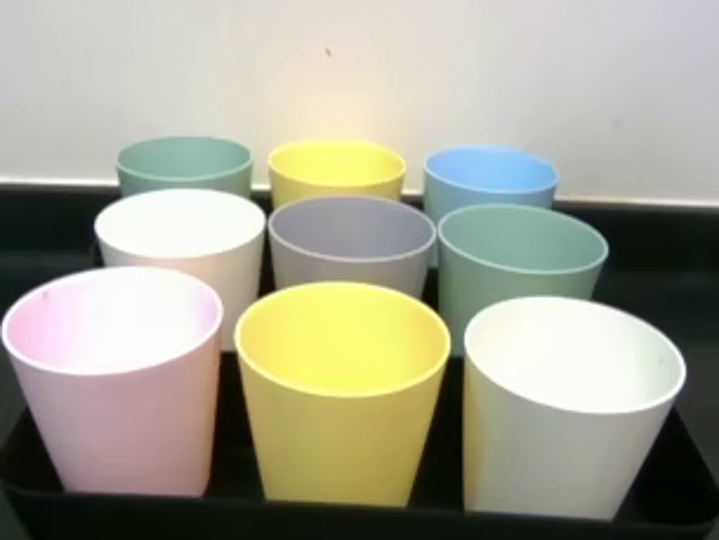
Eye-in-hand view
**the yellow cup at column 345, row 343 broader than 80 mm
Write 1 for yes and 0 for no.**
0

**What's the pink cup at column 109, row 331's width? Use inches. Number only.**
2.6

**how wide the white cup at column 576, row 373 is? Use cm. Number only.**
6.5

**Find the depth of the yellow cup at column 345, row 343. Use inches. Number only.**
11.9

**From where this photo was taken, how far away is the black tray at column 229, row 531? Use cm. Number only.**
27.4

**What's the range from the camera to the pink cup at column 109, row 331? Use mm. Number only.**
301

